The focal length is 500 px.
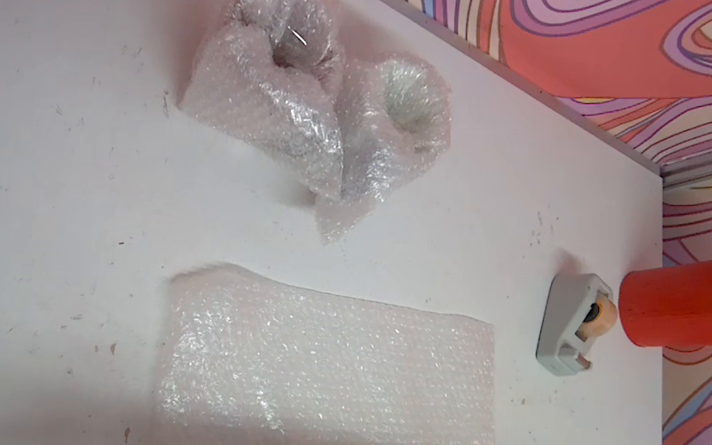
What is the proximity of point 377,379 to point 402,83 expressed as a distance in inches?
10.26

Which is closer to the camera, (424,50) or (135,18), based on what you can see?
(135,18)

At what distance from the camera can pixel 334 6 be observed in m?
0.419

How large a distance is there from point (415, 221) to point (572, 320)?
9.24 inches

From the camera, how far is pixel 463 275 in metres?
0.593

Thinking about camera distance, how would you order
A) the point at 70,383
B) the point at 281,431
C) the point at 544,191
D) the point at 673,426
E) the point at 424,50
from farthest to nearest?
the point at 673,426
the point at 544,191
the point at 424,50
the point at 281,431
the point at 70,383

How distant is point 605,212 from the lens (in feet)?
2.612

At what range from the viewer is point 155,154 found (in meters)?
0.401

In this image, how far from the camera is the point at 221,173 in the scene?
1.426ft

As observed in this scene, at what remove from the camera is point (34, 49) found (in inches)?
14.20

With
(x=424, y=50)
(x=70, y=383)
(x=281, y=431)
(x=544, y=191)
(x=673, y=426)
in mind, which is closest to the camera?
(x=70, y=383)

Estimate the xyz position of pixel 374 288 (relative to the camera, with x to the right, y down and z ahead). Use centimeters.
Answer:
(1.6, 6.5, 51.1)

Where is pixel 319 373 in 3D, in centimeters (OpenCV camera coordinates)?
(-3.6, 13.2, 45.1)

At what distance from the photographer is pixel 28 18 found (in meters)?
0.363

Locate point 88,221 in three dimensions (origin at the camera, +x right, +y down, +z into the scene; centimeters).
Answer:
(-20.7, -0.2, 35.7)

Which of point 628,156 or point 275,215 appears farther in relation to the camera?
point 628,156

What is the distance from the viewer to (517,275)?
65.1cm

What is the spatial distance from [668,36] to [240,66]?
0.558 meters

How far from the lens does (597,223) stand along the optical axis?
2.555 feet

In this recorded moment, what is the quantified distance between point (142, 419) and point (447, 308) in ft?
1.138

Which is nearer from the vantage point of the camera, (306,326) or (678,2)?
(306,326)

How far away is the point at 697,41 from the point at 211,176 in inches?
23.78

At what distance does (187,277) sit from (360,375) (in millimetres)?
192
